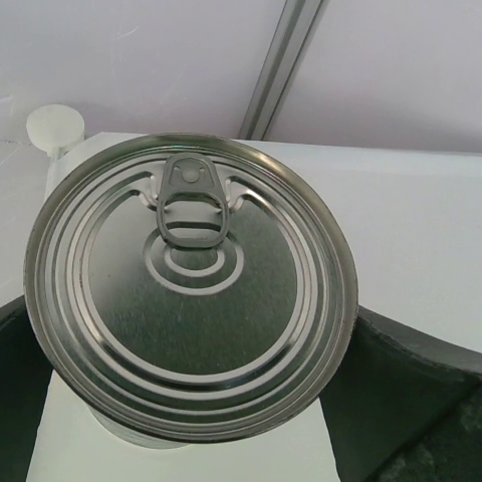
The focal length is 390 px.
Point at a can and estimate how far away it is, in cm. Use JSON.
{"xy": [191, 285], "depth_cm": 9.8}
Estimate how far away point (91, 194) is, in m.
0.104
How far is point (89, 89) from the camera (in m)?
0.276
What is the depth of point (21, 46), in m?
0.215
